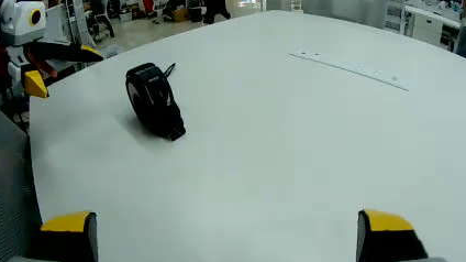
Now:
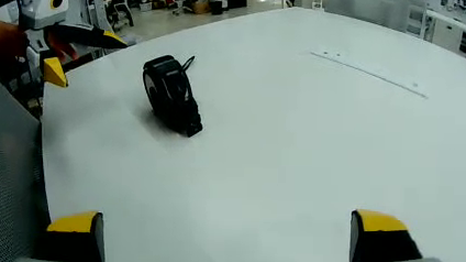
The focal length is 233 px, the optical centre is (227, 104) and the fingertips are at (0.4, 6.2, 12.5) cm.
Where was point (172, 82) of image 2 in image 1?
[153, 88]
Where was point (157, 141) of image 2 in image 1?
[143, 146]
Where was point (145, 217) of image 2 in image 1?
[136, 219]
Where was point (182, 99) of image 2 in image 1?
[165, 104]
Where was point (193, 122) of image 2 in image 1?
[176, 126]
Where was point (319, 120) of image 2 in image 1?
[302, 118]
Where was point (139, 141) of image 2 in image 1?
[124, 147]
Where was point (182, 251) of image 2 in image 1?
[174, 250]
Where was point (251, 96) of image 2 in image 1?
[232, 99]
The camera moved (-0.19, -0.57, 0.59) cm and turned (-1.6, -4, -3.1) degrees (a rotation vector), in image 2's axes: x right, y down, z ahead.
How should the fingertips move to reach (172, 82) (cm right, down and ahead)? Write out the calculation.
Same point in image 1: (153, 88)
Lens distortion: small
Corrected for the turn = (153, 88) rotated by (1.6, 4, 3.1) degrees = (172, 78)
Shift in y = 78 - 82 = -4 px, too small to triangulate
Estimated depth ≈ 28.4 cm
Right of the camera ≈ -6.9 cm
Down from the camera ≈ -2.8 cm
Offset = (right, down, depth) - fingertips = (-6.9, -2.8, 28.4) - (0.4, 6.2, 12.5) = (-7.3, -9.0, 15.9) cm
Would closing now pinch that exact spot? no
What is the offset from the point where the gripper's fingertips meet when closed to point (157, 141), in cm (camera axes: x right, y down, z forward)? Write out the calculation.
Same point in image 1: (143, 146)
Lens distortion: small
Corrected for the turn = (143, 146) rotated by (1.6, 4, 3.1) degrees = (159, 134)
Shift in y = 134 - 141 = -7 px, too small to triangulate
Estimated depth ≈ 28.6 cm
Right of the camera ≈ -8.9 cm
Down from the camera ≈ 4.7 cm
Offset = (right, down, depth) - fingertips = (-8.9, 4.7, 28.6) - (0.4, 6.2, 12.5) = (-9.3, -1.5, 16.1) cm
Would closing now pinch that exact spot? no
